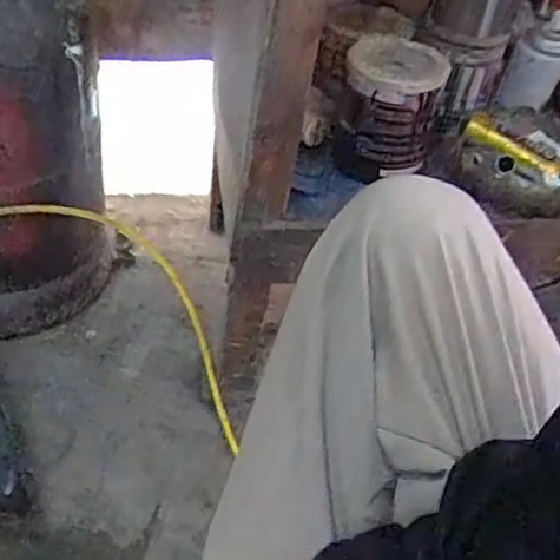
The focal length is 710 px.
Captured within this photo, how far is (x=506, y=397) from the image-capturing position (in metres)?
0.454

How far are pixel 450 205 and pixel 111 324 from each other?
637mm

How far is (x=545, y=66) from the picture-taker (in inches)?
35.97

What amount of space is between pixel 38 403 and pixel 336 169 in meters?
0.459

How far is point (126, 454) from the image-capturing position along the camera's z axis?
2.834ft

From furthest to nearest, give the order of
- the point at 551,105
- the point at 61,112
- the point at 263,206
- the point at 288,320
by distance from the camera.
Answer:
the point at 551,105
the point at 61,112
the point at 263,206
the point at 288,320

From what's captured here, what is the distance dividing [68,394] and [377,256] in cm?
57.4

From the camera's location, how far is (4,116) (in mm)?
784

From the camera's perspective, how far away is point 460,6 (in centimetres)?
90.0

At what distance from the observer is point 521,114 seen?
94.5 centimetres

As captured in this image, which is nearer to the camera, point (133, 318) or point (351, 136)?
point (351, 136)

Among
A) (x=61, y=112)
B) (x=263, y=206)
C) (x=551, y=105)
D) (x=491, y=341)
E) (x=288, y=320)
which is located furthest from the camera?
(x=551, y=105)

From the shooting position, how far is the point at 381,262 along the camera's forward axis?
0.443 metres

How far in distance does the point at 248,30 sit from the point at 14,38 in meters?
0.410

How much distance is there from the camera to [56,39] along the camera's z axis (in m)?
0.735

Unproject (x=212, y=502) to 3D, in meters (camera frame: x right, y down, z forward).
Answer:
(-0.079, 0.262, 0.825)

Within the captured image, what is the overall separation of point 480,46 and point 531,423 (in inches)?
21.45

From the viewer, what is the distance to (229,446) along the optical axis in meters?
0.905

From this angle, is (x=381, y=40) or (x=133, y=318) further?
(x=133, y=318)

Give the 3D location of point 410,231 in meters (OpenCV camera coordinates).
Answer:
(0.084, -0.031, 0.457)

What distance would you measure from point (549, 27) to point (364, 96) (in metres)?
0.306

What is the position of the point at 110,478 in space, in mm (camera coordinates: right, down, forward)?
(-203, 236, 835)

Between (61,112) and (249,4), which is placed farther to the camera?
(249,4)
